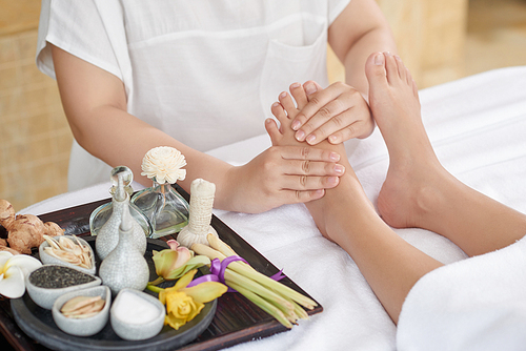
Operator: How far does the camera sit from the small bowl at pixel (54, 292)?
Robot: approx. 93.6 cm
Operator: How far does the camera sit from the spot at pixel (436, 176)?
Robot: approx. 132.8 cm
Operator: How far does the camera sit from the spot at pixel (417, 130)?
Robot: approx. 140.3 cm
